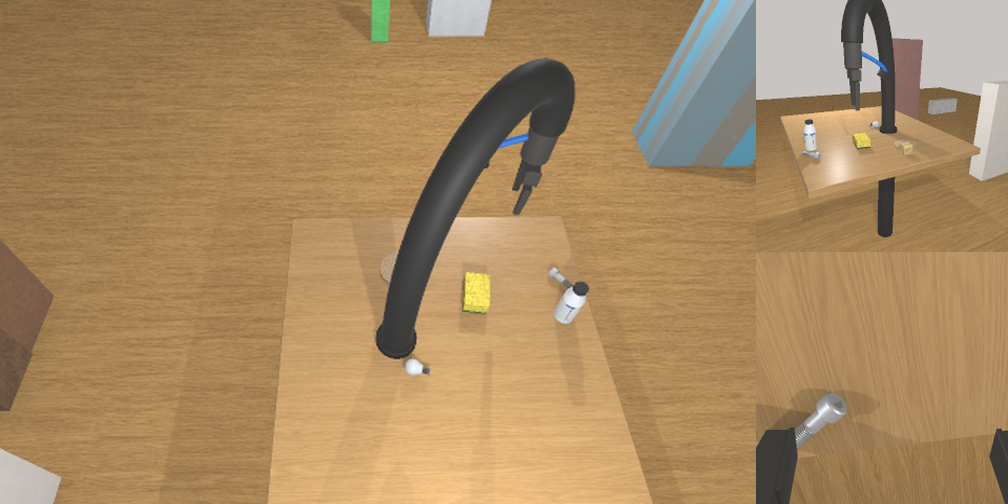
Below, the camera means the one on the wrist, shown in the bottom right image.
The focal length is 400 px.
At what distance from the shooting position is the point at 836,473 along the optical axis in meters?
1.350

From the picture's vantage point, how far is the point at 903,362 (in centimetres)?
35.1

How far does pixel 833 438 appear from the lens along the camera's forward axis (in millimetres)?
400

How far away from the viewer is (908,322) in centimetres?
32.9

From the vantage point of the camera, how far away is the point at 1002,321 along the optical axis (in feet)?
1.085

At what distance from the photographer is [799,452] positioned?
0.411 m

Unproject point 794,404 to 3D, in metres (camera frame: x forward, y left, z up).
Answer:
(0.375, 0.082, -0.025)

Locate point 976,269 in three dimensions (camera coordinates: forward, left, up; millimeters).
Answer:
(305, -72, 82)

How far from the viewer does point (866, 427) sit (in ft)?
1.289

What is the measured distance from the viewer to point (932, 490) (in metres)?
1.405

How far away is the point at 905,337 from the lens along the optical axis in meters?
0.337
